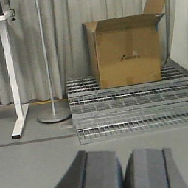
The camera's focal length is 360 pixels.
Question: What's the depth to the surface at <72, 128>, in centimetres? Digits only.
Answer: 263.4

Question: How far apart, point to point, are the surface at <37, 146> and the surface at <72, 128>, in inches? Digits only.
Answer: 12.4

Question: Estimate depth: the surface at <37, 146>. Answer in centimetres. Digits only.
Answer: 242.6

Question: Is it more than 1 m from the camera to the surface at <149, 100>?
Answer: Yes.

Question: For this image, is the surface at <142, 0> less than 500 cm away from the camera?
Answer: Yes.

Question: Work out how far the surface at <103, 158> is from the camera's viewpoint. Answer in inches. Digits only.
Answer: 4.3

